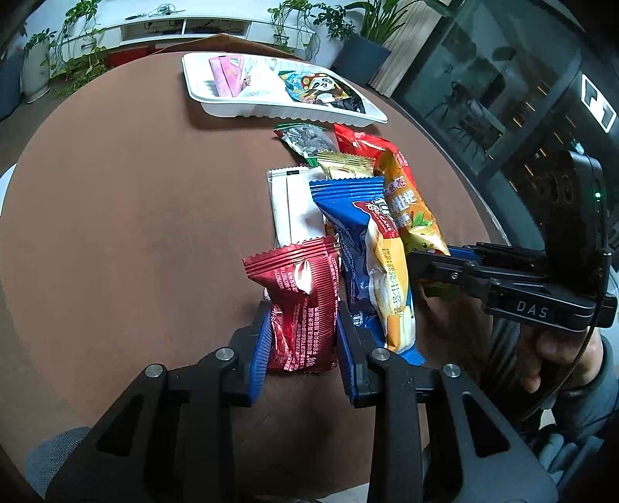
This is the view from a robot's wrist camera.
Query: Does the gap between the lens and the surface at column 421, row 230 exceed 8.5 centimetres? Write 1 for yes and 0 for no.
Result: 1
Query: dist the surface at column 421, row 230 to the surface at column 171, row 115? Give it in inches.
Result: 11.6 inches.
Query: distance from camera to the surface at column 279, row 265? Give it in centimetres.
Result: 11.0 centimetres.
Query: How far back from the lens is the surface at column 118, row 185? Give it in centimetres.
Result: 15.8 centimetres.
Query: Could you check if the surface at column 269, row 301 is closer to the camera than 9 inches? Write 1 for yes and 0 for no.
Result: 1
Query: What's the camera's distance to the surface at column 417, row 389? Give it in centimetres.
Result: 6.2 centimetres.
